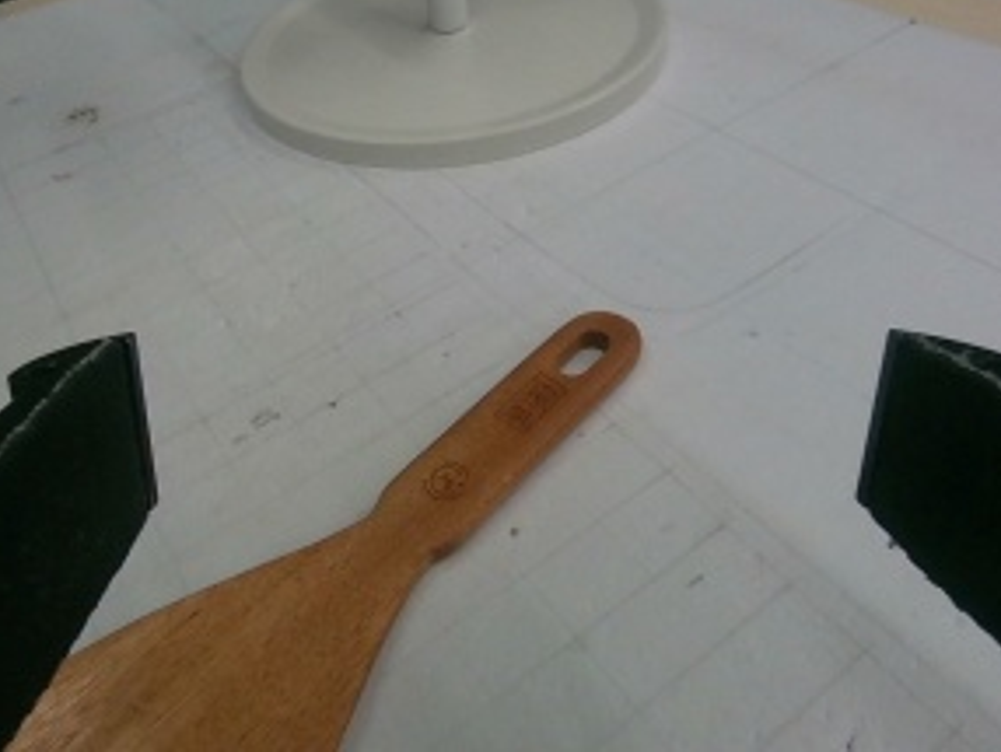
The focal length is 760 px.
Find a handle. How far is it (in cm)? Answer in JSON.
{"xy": [453, 487], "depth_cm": 19.5}
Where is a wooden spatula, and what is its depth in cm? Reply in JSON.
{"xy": [236, 673], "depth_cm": 17.1}
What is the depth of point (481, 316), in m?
0.249
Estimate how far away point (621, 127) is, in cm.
31.6
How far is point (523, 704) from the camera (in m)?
0.165
